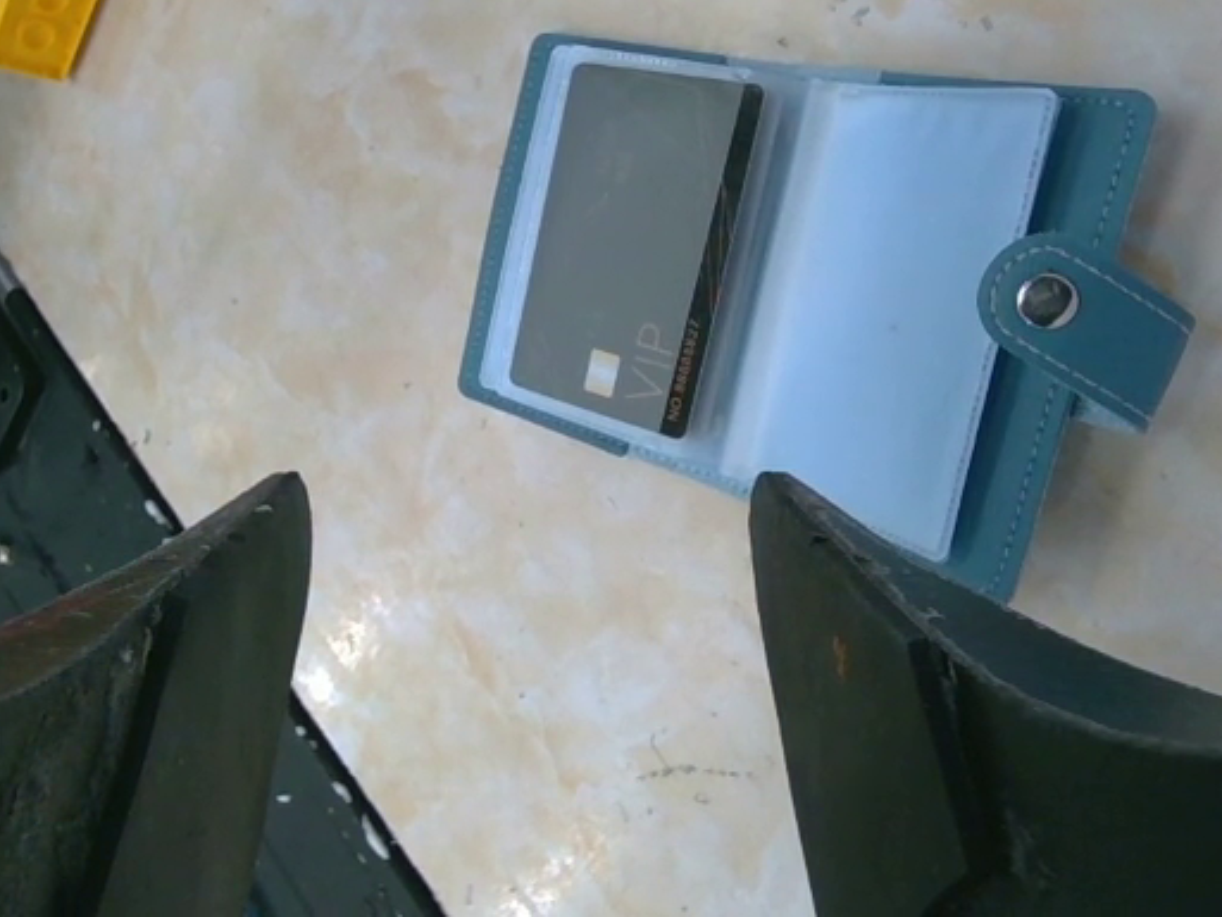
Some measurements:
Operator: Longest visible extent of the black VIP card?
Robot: 8.5 centimeters
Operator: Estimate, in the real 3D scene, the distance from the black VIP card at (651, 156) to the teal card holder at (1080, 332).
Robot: 11.2 centimeters
